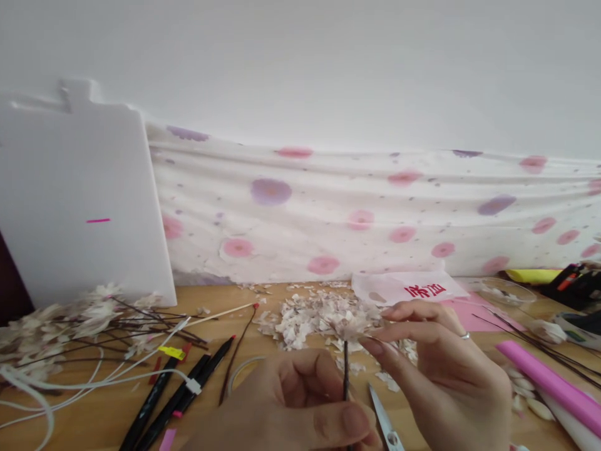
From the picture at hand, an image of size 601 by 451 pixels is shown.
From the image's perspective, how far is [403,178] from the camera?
0.47 metres

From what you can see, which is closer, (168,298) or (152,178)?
(152,178)

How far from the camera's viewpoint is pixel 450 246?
61.4cm

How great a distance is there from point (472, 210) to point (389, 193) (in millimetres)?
277

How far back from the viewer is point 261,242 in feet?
1.75

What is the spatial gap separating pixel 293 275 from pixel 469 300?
51.3 cm

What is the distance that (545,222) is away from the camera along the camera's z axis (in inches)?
23.38

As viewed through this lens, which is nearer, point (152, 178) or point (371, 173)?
point (152, 178)

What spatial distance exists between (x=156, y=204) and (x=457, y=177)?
698 mm

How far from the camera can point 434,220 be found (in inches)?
21.54

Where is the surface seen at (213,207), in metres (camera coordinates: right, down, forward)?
(-0.200, -0.055, 0.463)

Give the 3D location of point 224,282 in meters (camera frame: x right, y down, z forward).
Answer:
(-0.221, 0.220, 0.581)

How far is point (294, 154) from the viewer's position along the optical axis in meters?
0.41

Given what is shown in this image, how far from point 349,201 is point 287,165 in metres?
0.19

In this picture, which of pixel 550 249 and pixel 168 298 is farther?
pixel 550 249

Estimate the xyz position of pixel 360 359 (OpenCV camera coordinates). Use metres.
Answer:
(0.113, 0.335, 0.366)

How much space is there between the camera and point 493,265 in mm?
696

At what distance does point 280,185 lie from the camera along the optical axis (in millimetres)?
444

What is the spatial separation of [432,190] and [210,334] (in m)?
0.68

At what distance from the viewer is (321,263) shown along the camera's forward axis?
585mm

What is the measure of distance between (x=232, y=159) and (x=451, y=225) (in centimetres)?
61.9

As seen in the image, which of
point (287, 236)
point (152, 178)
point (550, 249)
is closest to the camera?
point (152, 178)

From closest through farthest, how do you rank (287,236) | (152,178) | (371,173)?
(152,178) < (371,173) < (287,236)
